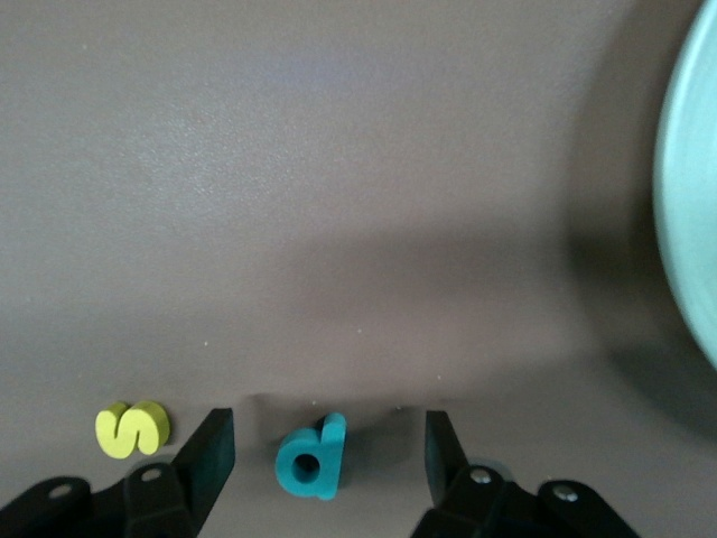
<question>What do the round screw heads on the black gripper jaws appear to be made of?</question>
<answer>Metal</answer>
<question>Now find how far the surface at x=143, y=163 is from the green plate seen at x=689, y=224. Measure in cm. Round it.</question>
<answer>18</answer>
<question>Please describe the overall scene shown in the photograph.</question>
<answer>Two black gripper jaws extend from the bottom edge over a plain grey surface. A small blue letter lies between them, and a small yellow curvy shape lies beside the left jaw. Part of a round, pale teal item is visible at the right edge, casting a dark shadow.</answer>
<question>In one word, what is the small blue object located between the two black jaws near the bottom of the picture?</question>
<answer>Letter</answer>
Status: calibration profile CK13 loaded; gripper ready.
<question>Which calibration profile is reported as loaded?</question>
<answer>CK13</answer>
